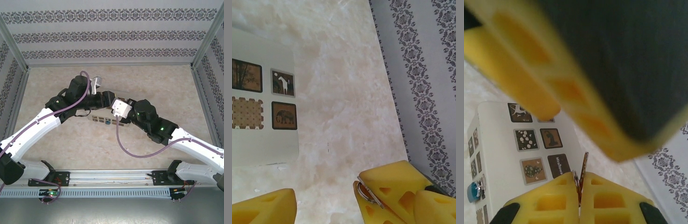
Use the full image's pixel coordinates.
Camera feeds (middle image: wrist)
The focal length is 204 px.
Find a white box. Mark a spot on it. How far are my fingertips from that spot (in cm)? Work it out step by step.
Where the fingertips would meet: at (355, 199), depth ≈ 9.4 cm
White box: at (248, 147), depth ≈ 24.7 cm
Forward = object depth - fingertip depth = 24.7 - 9.4 = 15.3 cm
Right of the fingertips ≈ -12.9 cm
Down from the fingertips ≈ -0.8 cm
Distance = √(forward² + right² + down²) = √(15.3² + (-12.9)² + (-0.8)²) = 20.0 cm
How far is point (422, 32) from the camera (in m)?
0.65
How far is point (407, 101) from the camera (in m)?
0.72
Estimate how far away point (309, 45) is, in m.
0.46
